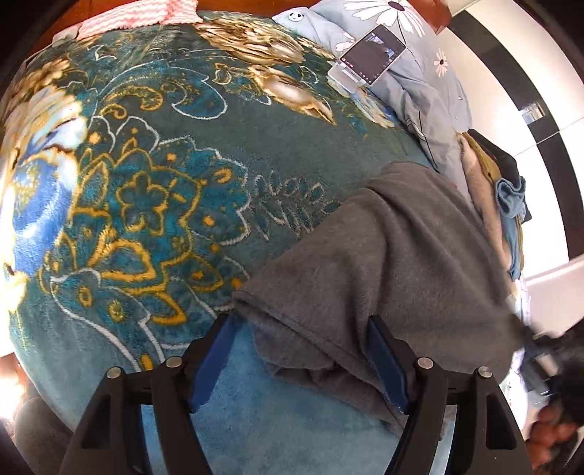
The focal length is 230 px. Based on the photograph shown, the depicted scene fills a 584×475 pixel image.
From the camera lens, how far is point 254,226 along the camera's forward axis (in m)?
0.15

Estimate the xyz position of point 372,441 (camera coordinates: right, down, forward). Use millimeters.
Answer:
(68, 161, 139)

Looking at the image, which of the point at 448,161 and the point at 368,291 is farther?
the point at 448,161

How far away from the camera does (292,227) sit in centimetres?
16.2

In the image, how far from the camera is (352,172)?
0.740 ft

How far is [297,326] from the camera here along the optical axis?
0.10m

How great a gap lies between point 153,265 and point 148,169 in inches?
2.59

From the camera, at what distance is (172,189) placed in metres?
0.12

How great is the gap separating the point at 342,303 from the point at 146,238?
113 millimetres

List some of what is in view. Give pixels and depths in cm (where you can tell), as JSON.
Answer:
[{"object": "flowered pillow", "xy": [412, 33]}, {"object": "teal floral blanket", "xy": [153, 175], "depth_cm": 11.7}, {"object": "phone", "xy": [369, 54]}, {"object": "grey garment", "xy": [383, 263]}]

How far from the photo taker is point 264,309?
0.11m

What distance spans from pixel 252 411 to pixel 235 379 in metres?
0.02

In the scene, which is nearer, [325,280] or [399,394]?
[399,394]

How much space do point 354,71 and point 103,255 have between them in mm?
407

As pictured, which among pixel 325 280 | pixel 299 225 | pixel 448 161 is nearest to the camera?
pixel 325 280

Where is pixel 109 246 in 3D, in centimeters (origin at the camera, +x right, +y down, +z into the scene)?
(-10.3, -0.6, 9.3)

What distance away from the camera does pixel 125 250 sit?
9.8 cm

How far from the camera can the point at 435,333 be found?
0.12 metres
